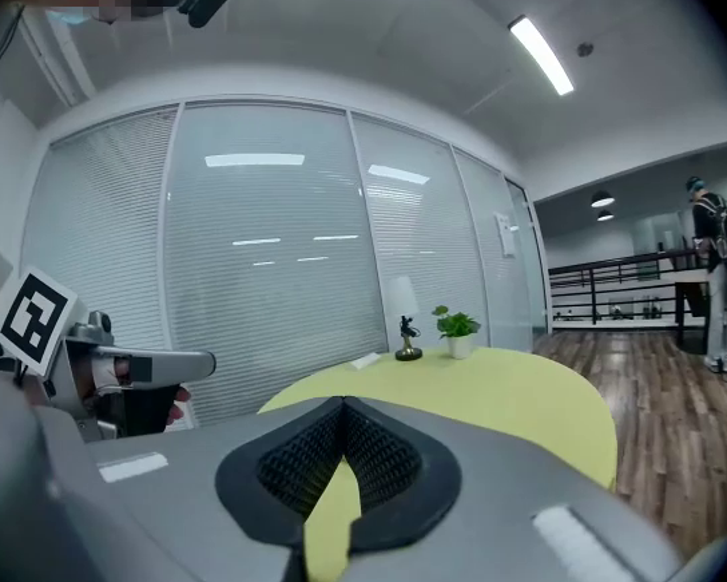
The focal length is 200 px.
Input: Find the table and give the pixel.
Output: (x=520, y=398)
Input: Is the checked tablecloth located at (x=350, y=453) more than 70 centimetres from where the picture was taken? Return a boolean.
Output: Not in view.
